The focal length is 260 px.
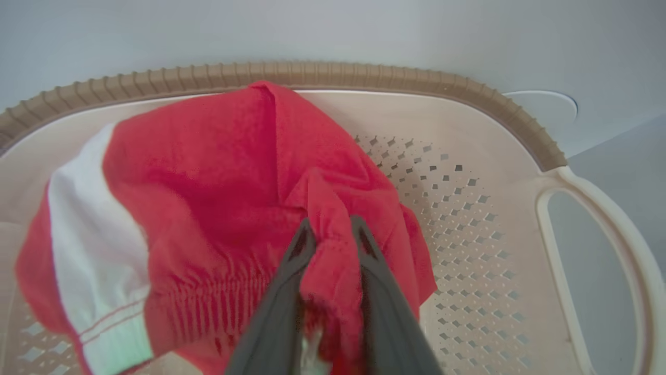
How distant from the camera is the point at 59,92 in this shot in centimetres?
13.6

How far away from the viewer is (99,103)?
0.458ft

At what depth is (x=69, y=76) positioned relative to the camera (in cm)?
13.0

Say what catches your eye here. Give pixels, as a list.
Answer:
- clothes (208,172)
- basket (468,183)

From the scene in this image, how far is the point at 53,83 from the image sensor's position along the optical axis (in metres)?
0.13
